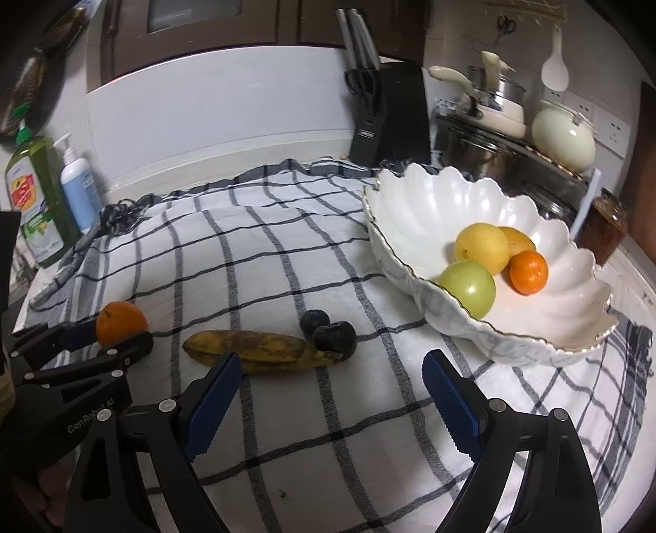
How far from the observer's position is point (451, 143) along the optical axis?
0.47 metres

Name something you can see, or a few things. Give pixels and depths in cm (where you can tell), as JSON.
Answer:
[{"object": "white scalloped bowl", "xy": [418, 205], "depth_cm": 28.3}, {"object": "brown-spotted banana", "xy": [256, 351], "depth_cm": 14.5}, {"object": "orange", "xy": [122, 322], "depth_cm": 13.9}, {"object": "rack", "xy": [538, 154]}, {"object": "knife block", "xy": [390, 119], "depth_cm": 37.3}, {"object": "jar", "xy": [607, 230]}]

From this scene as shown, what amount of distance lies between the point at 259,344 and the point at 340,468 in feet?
0.29

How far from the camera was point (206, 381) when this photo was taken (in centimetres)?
8.3

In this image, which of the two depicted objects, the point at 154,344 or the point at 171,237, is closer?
the point at 154,344

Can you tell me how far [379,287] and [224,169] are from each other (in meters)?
0.36

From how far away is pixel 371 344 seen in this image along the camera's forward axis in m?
0.18

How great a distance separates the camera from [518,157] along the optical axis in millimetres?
395

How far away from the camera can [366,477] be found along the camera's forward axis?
11.2 cm

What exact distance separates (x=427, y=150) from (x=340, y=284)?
16.18 inches

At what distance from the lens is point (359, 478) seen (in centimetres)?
11.1

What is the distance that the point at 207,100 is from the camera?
31.6 cm

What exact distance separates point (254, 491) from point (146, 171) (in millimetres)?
494

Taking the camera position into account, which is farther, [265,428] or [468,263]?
[468,263]

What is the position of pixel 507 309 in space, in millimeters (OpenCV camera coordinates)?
(169, 27, 201)

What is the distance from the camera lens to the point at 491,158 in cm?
41.0

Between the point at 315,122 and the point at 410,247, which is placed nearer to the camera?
the point at 410,247

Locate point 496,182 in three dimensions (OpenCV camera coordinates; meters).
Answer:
(0.366, -0.222, 0.443)
